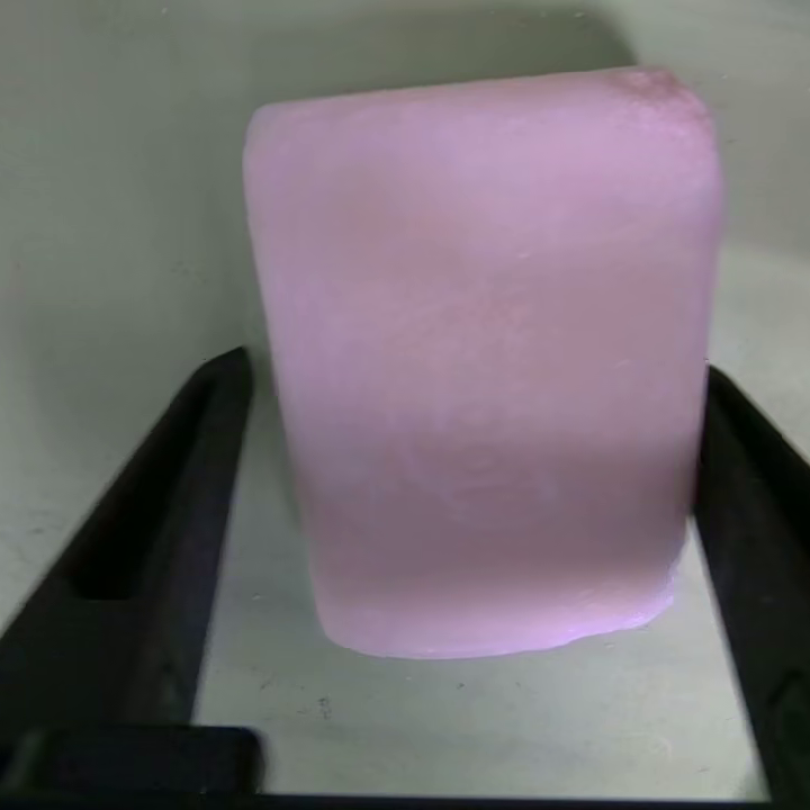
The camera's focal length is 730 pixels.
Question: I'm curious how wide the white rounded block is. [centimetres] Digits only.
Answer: 5.7

